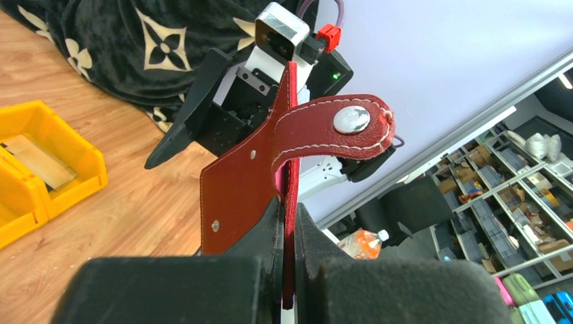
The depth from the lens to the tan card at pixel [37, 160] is 51.3 cm.
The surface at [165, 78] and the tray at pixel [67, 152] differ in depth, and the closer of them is the tray at pixel [67, 152].
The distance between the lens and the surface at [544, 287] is 345.3 cm.
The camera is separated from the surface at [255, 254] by 7.9 cm.
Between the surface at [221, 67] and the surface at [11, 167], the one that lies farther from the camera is the surface at [11, 167].
